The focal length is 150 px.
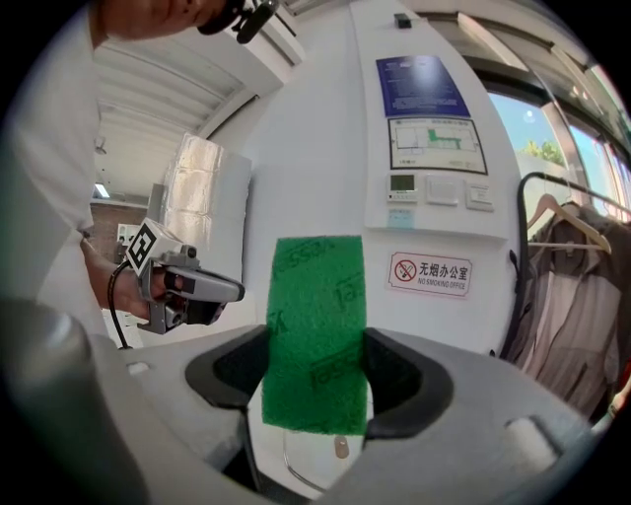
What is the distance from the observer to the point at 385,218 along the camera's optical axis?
404 mm

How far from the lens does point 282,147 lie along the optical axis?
0.666m

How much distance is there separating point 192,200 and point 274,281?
64.8 centimetres

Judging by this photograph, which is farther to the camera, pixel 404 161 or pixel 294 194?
pixel 294 194

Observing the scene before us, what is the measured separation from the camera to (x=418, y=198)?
0.353 metres

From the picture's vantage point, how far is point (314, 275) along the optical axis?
0.098 m

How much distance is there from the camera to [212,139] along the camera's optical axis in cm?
120.8

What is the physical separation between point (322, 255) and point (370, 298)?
43.2cm

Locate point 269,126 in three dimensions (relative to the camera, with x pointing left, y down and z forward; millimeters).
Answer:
(292, -790, 735)

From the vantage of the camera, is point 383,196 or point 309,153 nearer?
point 383,196

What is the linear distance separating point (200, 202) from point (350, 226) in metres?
0.615

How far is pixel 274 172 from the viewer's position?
2.235 feet

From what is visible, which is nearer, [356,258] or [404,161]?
[356,258]

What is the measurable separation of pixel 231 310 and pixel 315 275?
0.670m

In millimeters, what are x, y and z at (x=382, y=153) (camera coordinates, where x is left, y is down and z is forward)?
(-215, -325, 405)

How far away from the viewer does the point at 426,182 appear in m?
0.339

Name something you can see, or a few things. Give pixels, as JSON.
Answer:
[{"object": "lid", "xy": [295, 466]}]

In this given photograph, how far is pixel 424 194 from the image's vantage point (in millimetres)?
345
